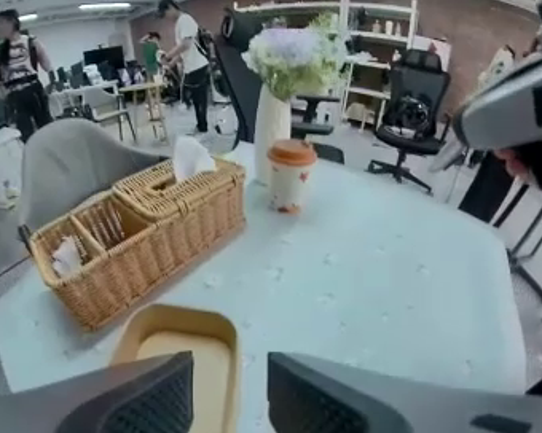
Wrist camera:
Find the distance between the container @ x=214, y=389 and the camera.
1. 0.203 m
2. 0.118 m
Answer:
1
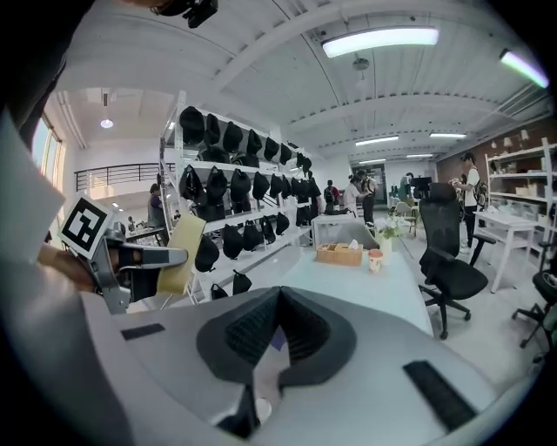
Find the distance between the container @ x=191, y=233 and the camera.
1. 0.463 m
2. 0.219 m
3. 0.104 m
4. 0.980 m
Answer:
2
